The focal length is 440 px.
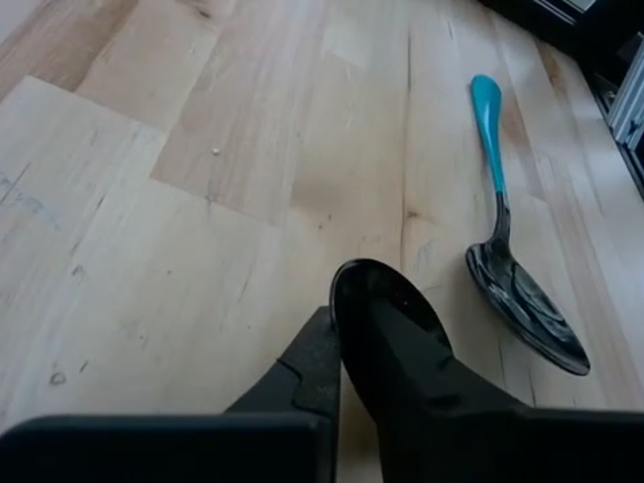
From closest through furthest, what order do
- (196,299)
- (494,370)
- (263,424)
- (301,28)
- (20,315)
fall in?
1. (263,424)
2. (20,315)
3. (196,299)
4. (494,370)
5. (301,28)

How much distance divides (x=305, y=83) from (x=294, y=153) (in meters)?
0.044

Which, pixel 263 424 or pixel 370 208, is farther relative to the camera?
pixel 370 208

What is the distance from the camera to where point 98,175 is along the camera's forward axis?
0.118m

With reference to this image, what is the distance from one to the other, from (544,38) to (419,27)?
0.563ft

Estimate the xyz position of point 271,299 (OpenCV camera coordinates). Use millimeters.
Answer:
(-14, 17, 123)

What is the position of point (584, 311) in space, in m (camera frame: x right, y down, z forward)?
(0.113, 0.030, 0.190)

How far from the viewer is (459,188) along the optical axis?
19.7cm

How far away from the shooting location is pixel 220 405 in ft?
0.333

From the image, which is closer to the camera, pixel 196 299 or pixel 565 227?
pixel 196 299

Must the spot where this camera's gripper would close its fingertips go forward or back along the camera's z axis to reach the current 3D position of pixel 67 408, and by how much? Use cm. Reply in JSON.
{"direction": "back", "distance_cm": 2.3}

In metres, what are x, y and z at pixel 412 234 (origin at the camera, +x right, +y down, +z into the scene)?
(0.034, -0.003, 0.165)

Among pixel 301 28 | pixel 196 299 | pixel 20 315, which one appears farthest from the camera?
pixel 301 28

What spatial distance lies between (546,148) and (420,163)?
4.53 inches

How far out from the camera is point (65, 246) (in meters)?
0.104

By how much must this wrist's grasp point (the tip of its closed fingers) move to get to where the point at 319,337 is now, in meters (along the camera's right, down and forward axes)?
(-0.006, -0.002, -0.025)

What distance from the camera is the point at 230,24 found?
18.3 cm

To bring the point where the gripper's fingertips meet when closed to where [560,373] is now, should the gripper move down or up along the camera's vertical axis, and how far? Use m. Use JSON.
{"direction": "down", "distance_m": 0.029}

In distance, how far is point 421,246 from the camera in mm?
165

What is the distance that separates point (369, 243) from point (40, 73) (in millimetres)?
117

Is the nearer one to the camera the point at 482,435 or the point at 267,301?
the point at 482,435

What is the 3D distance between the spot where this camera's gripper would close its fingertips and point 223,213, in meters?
0.051

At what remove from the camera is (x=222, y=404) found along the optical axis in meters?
0.102

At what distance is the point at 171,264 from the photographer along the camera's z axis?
0.114 metres

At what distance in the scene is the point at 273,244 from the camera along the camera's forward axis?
13.3 cm

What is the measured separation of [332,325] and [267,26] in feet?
0.517

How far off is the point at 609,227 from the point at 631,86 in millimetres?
162
